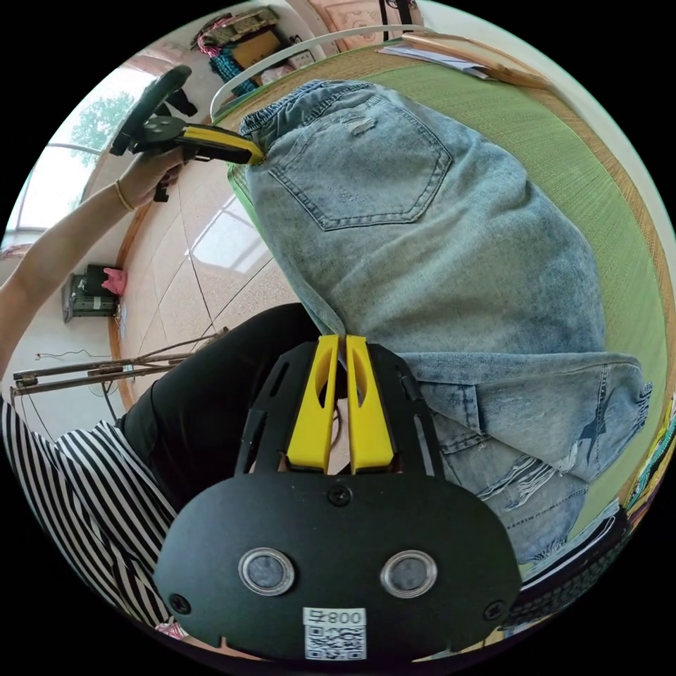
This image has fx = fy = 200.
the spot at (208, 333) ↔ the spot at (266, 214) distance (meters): 1.030
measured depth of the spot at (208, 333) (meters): 0.993
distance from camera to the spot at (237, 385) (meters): 0.218
